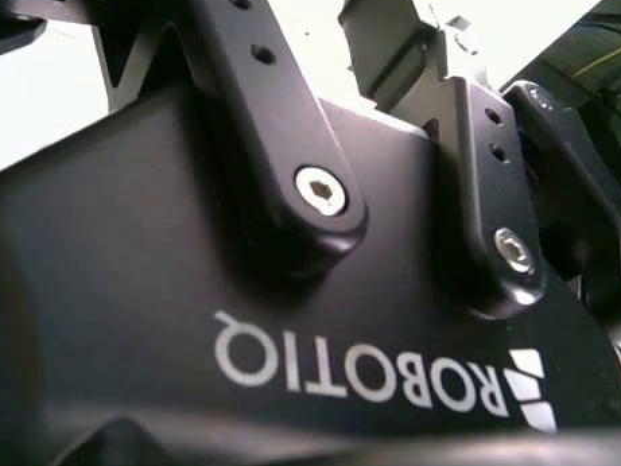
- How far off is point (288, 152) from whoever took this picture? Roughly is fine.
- Around 8 centimeters.
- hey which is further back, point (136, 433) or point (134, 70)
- Point (134, 70).
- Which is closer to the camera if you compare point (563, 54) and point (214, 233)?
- Point (214, 233).
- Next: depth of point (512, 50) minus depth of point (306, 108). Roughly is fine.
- Around 14 centimeters.
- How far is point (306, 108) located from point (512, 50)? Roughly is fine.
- Around 17 centimeters.
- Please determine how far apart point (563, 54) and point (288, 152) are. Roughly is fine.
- Around 139 centimeters.
